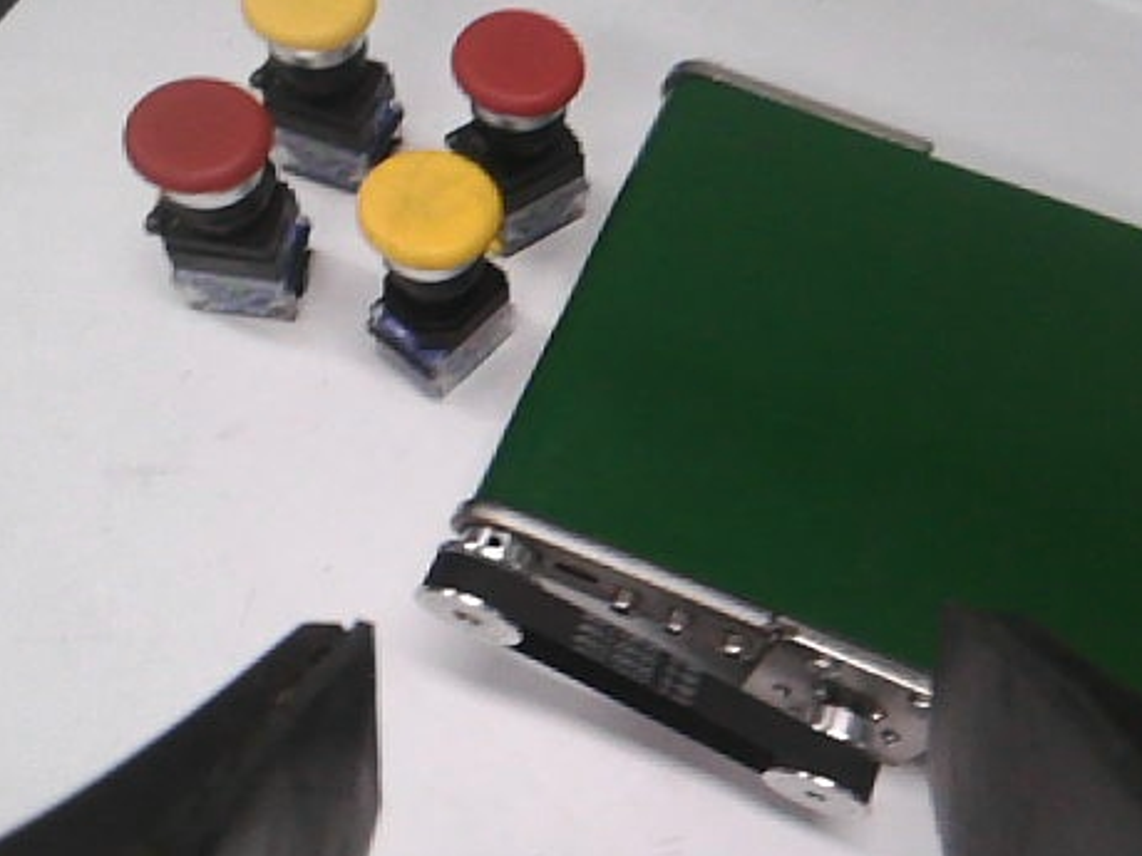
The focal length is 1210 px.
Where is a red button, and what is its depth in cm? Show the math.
Pixel: (517, 60)
Edge pixels: (453, 63), (582, 63)
Size in pixels = 582 - 453 = 129 px
Real size ≈ 3.7 cm
Depth = focal length · real size / size in pixels = 1210 · 3.7 / 129 = 34.7 cm
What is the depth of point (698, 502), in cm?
29.9
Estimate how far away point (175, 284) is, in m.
0.388
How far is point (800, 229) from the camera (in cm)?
33.9
